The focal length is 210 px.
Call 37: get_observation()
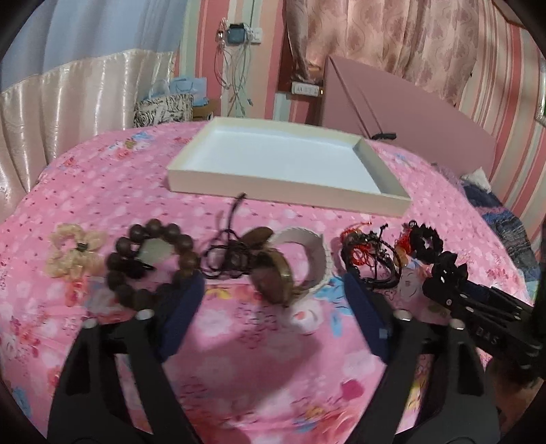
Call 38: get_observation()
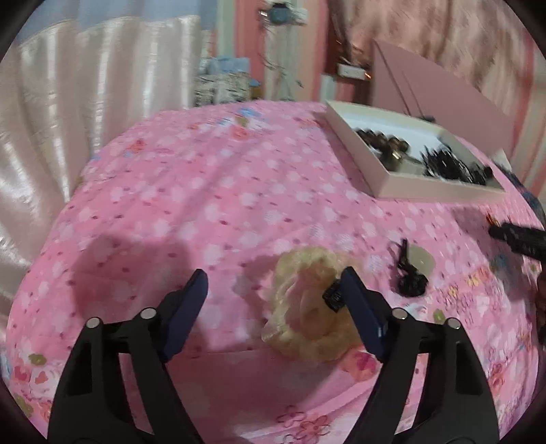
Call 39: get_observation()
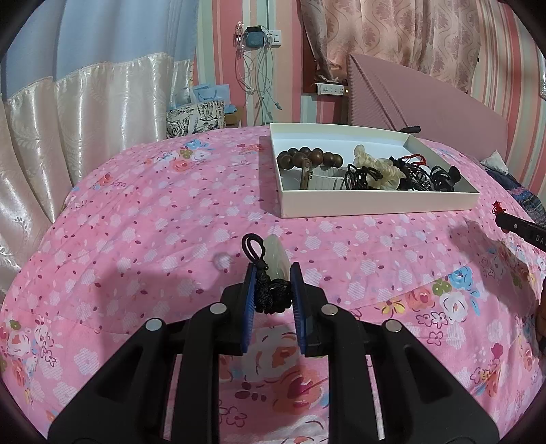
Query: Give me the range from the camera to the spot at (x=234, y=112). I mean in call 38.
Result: 323 mm.
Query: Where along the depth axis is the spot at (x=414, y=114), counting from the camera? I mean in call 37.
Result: 963 mm.
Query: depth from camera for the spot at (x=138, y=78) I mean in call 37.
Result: 507 mm.
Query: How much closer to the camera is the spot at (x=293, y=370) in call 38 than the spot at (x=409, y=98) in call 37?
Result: 820 mm.
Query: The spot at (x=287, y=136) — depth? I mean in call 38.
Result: 285 mm.
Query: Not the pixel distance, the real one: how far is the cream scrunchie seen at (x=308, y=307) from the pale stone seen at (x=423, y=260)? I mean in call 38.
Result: 110 mm.
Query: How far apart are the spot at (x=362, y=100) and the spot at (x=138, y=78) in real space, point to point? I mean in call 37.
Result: 1026 mm.
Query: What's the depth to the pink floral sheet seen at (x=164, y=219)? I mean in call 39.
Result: 214 mm.
